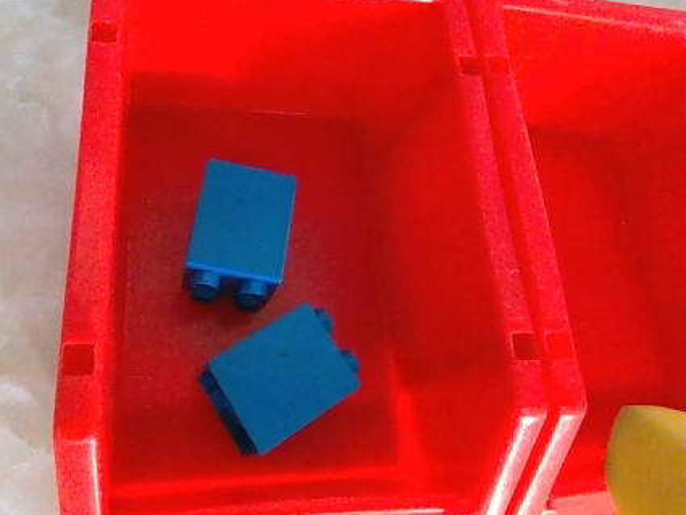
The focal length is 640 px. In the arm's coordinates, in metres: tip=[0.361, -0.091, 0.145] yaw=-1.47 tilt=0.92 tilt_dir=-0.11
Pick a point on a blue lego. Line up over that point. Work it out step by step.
Blue lego: at (276, 380)
Going straight down, the gripper lands at: (187, 471)
Error right in the picture ≈ 0.022 m
Error up in the picture ≈ 0.026 m
Picture right, in the arm's axes = (cos(yaw), sin(yaw)) = (cos(-1.47), sin(-1.47)) = (0.101, -0.995)
Picture up, in the arm's axes = (-sin(yaw), cos(yaw)) = (0.995, 0.101)
Move = error right · picture right + error up · picture up = 0.022 · (0.101, -0.995) + 0.026 · (0.995, 0.101) = (0.028, -0.019) m
Target = tip + move = (0.361, -0.091) + (0.028, -0.019) = (0.389, -0.110) m
Length of the move = √(0.028² + (-0.019)²) = 0.034 m
Already lined up (within 0.02 m)? 0.034 ≥ 0.02, so no
